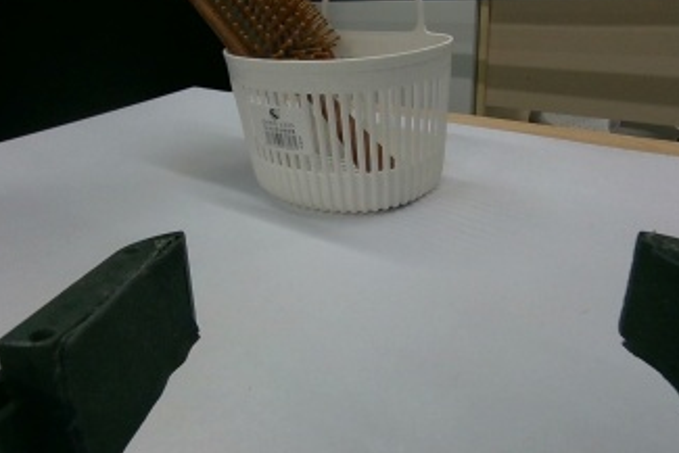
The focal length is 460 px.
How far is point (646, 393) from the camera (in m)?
0.170
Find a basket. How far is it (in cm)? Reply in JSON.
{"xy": [345, 126], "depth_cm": 27.1}
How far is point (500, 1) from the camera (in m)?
1.331
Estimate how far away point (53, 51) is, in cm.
75.5
